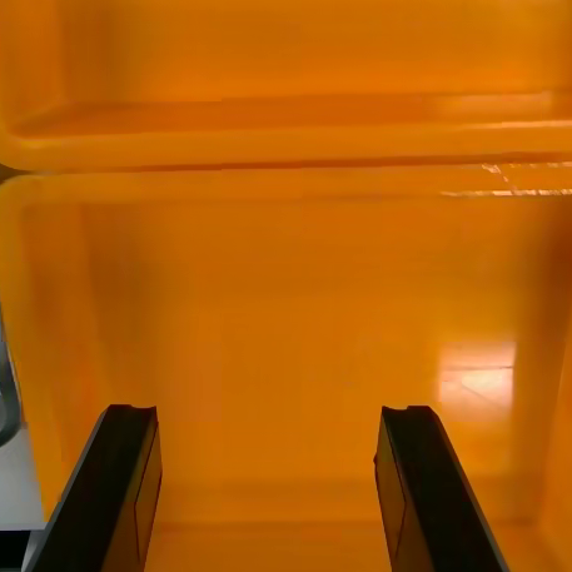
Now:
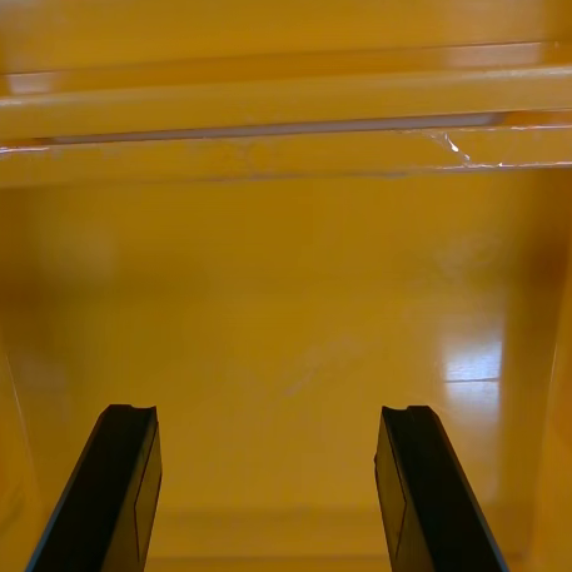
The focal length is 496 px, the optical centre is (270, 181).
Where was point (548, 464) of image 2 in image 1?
[551, 439]
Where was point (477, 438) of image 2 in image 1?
[492, 418]
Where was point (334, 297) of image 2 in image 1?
[377, 298]
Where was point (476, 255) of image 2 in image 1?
[493, 263]
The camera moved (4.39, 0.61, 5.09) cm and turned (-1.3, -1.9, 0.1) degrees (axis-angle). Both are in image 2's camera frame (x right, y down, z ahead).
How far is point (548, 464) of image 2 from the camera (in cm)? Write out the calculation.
In image 1: (551, 439)
Lens distortion: too large to triangulate
Depth ≈ 28.0 cm
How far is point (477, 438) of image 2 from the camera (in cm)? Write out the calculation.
In image 1: (492, 418)
Lens distortion: small
Without the rotation = (492, 418) rotated by (1.3, 1.9, -0.1) degrees = (510, 407)
Shift in x = 510 - 477 = 33 px
Pixels from centre = 510 - 270 = 240 px
Depth = (focal length × move right - pixels from centre × move ahead) / shift = (496 × 4.39 - 240 × 5.09) / 33 = (2177.44 - 1221.6) / 33 = 955.84 / 33 = 29.0 cm
